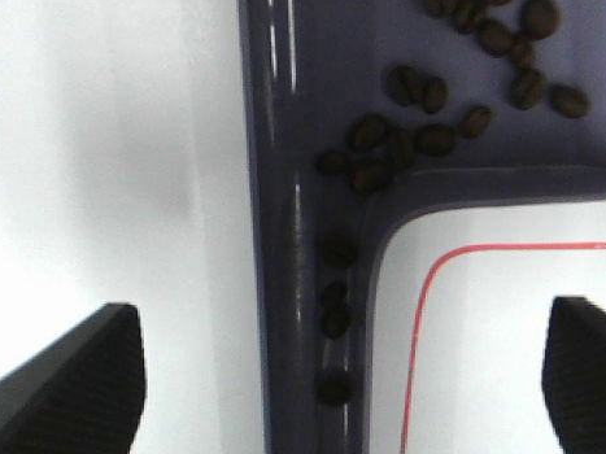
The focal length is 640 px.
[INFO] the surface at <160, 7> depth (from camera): 14.4 centimetres
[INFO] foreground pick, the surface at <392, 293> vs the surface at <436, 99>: the surface at <436, 99>
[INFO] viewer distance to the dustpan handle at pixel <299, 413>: 19.4 centimetres
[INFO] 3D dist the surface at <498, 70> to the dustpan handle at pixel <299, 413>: 11.3 centimetres
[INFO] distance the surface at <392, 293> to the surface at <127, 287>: 7.2 centimetres
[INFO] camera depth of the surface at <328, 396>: 19.1 centimetres
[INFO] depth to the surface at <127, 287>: 17.5 centimetres
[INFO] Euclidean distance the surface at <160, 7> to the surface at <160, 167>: 3.9 centimetres
